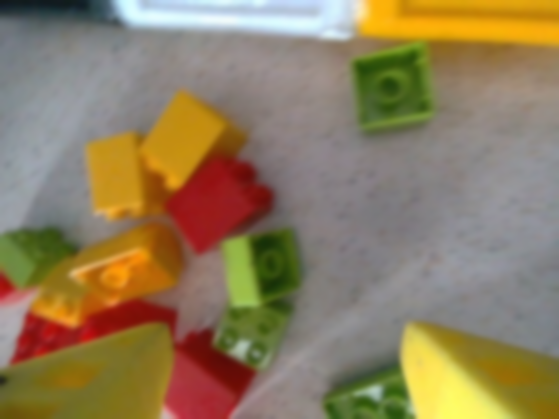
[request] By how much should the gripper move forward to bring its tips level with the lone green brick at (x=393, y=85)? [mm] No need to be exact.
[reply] 90
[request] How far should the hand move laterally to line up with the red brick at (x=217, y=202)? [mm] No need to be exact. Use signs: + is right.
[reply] -31
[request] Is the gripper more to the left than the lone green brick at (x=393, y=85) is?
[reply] yes
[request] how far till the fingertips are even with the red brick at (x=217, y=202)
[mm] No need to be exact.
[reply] 78
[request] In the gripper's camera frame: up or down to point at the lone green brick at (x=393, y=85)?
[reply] up
